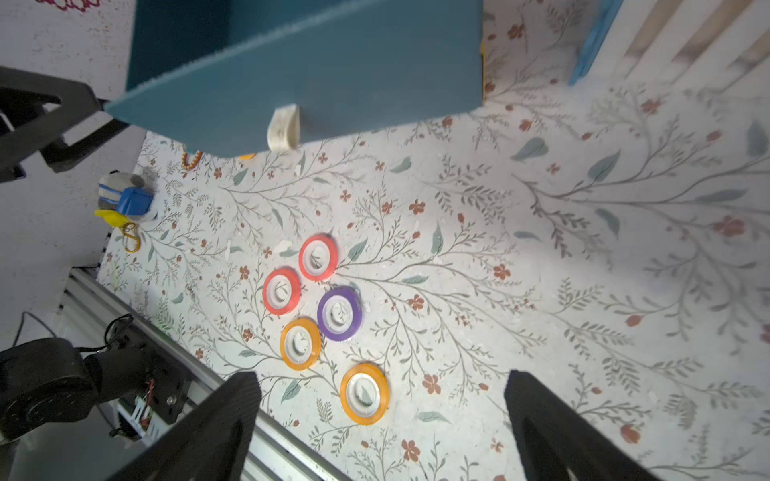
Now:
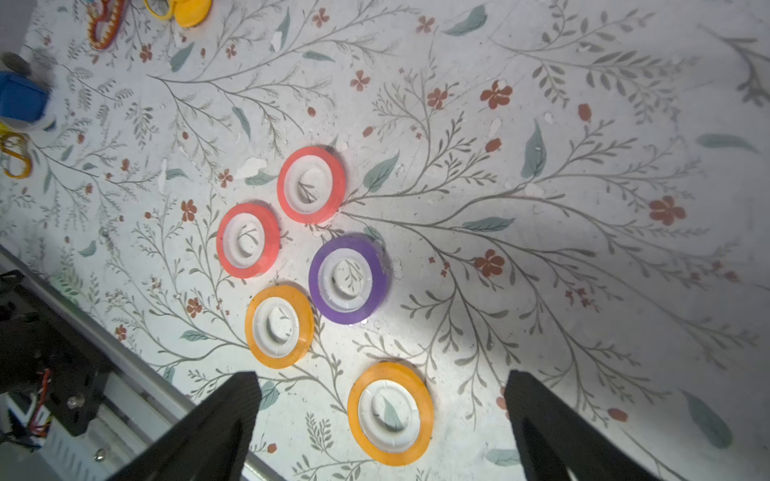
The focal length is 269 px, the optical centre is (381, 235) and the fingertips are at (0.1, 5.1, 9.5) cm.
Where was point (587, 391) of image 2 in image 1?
[468, 374]
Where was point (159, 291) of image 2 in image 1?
[225, 325]
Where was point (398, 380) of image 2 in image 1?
[368, 374]
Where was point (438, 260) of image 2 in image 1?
[389, 301]
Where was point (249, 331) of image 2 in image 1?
[282, 348]
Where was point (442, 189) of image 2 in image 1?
[390, 259]
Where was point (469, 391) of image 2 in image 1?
[408, 378]
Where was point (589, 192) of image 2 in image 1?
[465, 261]
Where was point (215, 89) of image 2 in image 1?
[261, 197]
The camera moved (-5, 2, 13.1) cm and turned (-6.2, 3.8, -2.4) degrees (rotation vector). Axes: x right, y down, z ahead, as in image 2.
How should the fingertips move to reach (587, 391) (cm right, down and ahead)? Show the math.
In image 1: (468, 374)
Lens distortion: small
With the camera's turn undone = (468, 374) rotated by (6.2, -3.8, 2.4) degrees = (440, 340)
Disparity in x = 440 - 587 = -147 px
Pixels from centre = 440 - 381 = 59 px
Depth = (focal length · move right - pixels from centre · move ahead) / disparity = (269 · (-5) - 59 · 13.1) / (-147) = (-1345 - 772.9) / (-147) = -2117.9 / (-147) = 14.4 cm
Right of the camera ≈ 11.0 cm
Down from the camera ≈ 7.8 cm
Offset = (right, down, depth) - fingertips = (11.0, 7.8, 14.4) - (0.1, 5.1, 9.5) = (10.9, 2.7, 4.9) cm
Between the fingers? no
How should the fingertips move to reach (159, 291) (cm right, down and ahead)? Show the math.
In image 1: (225, 325)
Lens distortion: small
With the camera's turn undone = (225, 325) rotated by (6.2, -3.8, 2.4) degrees = (202, 290)
Disparity in x = 202 - 159 = 43 px
Pixels from centre = 202 - 381 = -179 px
Depth = (focal length · move right - pixels from centre · move ahead) / disparity = (269 · (-5) - (-179) · 13.1) / 43 = (-1345 - (-2344.9)) / 43 = 999.9 / 43 = 23.3 cm
Right of the camera ≈ -19.3 cm
Down from the camera ≈ 4.5 cm
Offset = (right, down, depth) - fingertips = (-19.3, 4.5, 23.3) - (0.1, 5.1, 9.5) = (-19.4, -0.6, 13.8) cm
Between the fingers? no
